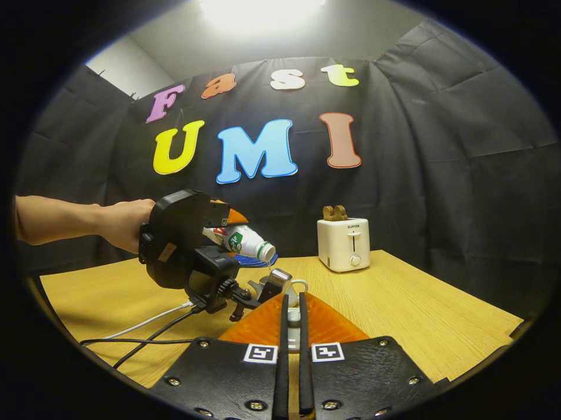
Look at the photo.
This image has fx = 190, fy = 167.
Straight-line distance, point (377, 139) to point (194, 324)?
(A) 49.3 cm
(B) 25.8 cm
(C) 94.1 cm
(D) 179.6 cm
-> (C)
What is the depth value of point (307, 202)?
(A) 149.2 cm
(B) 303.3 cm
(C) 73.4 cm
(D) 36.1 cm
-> (C)
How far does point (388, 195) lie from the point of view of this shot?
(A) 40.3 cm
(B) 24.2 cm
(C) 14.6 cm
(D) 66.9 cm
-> (D)
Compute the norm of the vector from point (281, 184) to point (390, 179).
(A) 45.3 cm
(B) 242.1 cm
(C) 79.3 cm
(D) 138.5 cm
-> (A)
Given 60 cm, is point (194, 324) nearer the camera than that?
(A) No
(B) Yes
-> (B)
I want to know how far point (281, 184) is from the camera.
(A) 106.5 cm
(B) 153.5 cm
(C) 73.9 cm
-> (C)
